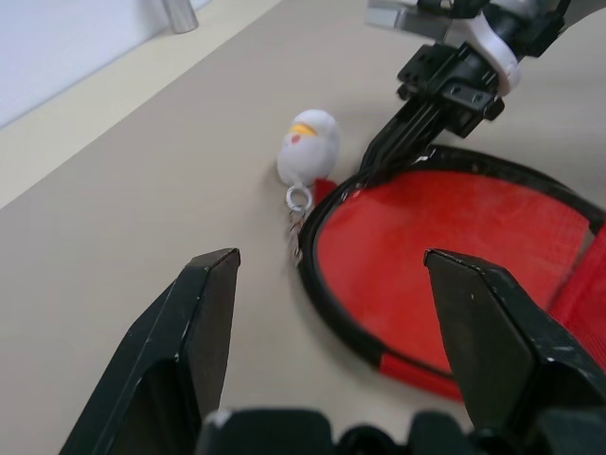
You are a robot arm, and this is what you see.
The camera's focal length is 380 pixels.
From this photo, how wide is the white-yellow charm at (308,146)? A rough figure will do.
49 millimeters, roughly.
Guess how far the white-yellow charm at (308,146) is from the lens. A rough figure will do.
The camera is 287 millimeters from the white-yellow charm at (308,146).
